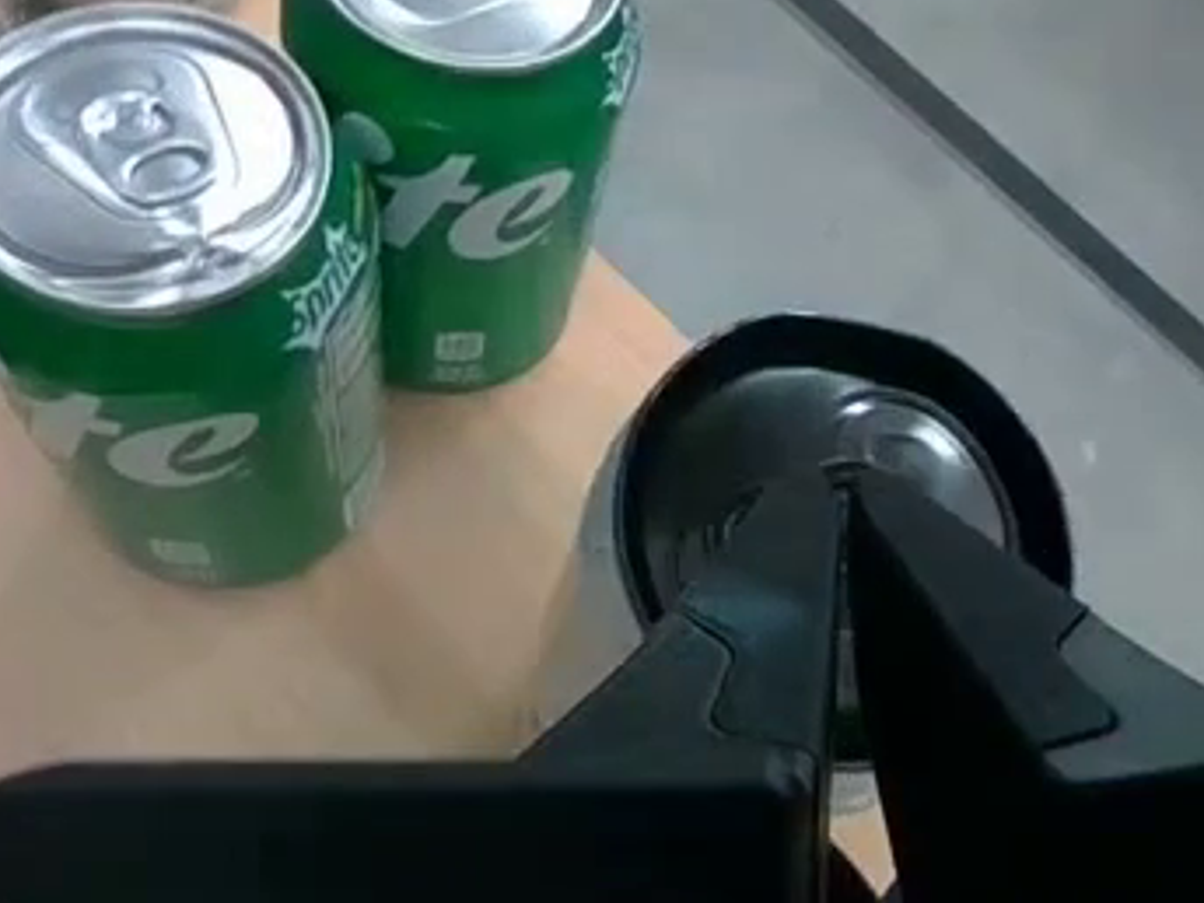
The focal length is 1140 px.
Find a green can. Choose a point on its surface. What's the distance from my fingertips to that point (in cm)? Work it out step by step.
Where the fingertips would meet: at (865, 523), depth ≈ 10.9 cm
Green can: at (152, 239), depth ≈ 15.7 cm
Forward = object depth - fingertip depth = 15.7 - 10.9 = 4.8 cm
Right of the fingertips ≈ -9.4 cm
Down from the fingertips ≈ -3.1 cm
Straight-line distance = sqrt(forward^2 + right^2 + down^2) = sqrt(4.8^2 + (-9.4)^2 + (-3.1)^2) = 11.0 cm
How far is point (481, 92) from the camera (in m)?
0.194
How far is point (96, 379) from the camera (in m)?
0.163
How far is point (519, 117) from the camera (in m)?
0.199
